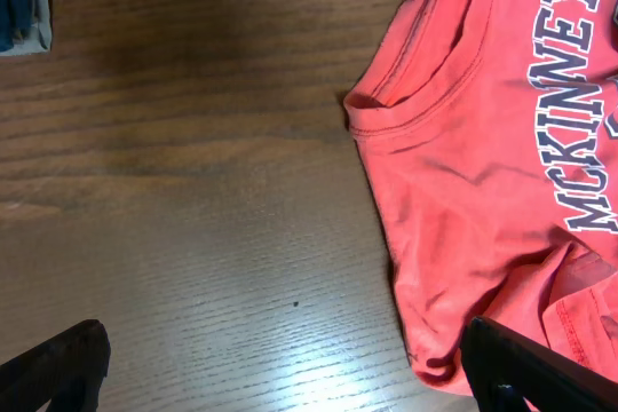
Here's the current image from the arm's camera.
what's the in-plane offset to the red T-shirt @ (498,98) from the tool tip's line
Use millimeters. Just the number. Positive means right and up.
(+141, +28)
Determine the axial distance between the fingertips and the red T-shirt @ (498,98). Use millimeters. Just the number.
182
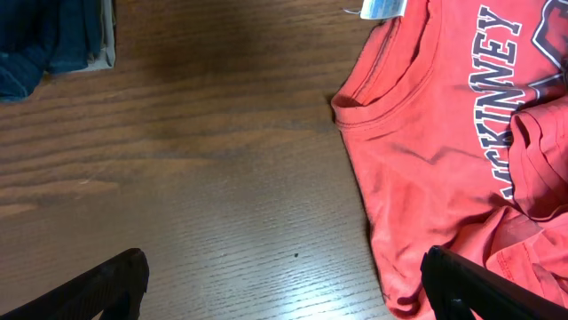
what's the in-plane offset to the red T-shirt @ (460,66) from the tool tip's line
Use millimeters. Just the number. Use signs: + is right and up.
(+157, +35)
Determine the axial distance between the fingertips and the red T-shirt @ (460,66). Use millimeters. Just the number.
197
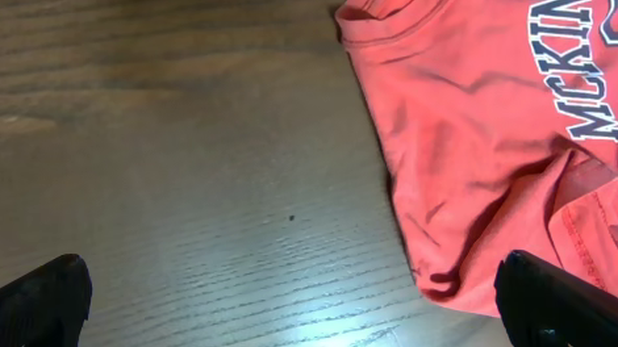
what's the in-plane offset to the T-shirt @ (523,16) from the tool tip's line
Use millimeters. Just the number. Count right and up as positive.
(+155, +11)
Determine the axial distance between the fingertips and the T-shirt @ (523,16). Use millimeters. Just the number.
220
